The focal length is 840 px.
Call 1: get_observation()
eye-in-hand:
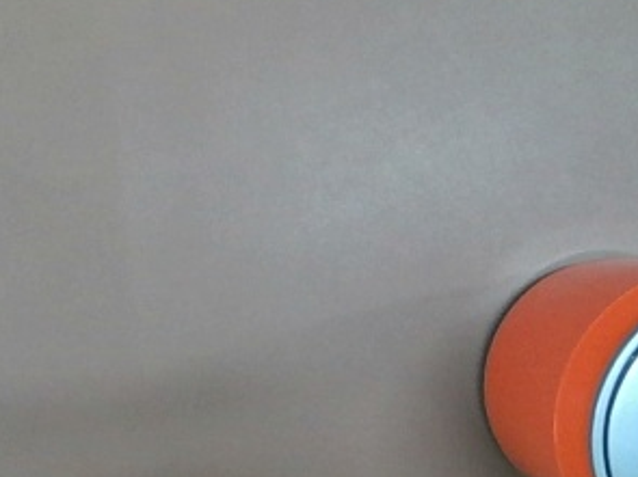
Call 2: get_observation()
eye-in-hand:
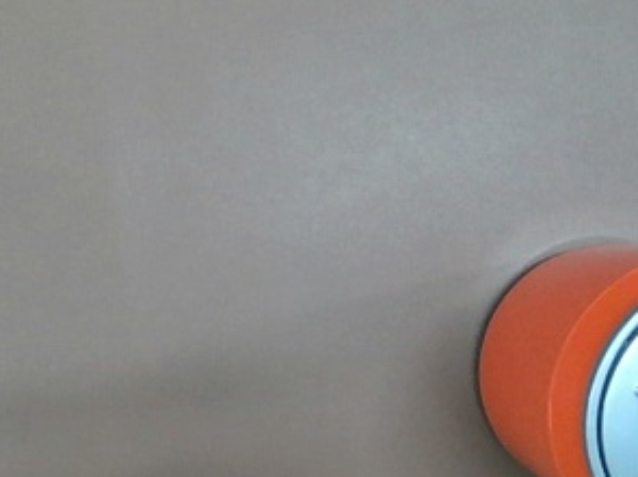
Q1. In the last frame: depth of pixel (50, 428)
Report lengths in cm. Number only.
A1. 62

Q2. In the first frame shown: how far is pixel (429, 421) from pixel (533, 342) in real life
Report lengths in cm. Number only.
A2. 12

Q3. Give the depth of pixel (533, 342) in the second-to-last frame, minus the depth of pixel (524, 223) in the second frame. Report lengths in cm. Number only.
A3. -9

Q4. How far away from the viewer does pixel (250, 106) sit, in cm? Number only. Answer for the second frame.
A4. 62

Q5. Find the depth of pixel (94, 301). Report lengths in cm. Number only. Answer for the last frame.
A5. 62

